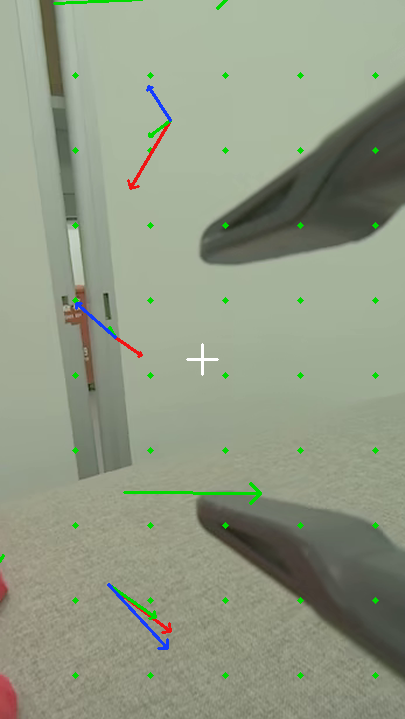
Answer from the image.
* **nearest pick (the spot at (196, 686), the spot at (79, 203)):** the spot at (196, 686)
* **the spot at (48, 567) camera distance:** 27.5 cm
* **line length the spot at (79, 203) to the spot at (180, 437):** 34.6 cm
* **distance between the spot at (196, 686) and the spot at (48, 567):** 11.7 cm
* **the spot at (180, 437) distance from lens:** 82.3 cm
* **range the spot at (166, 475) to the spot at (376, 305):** 73.1 cm
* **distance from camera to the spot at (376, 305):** 103.3 cm
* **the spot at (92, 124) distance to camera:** 73.9 cm
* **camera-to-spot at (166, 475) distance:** 40.9 cm
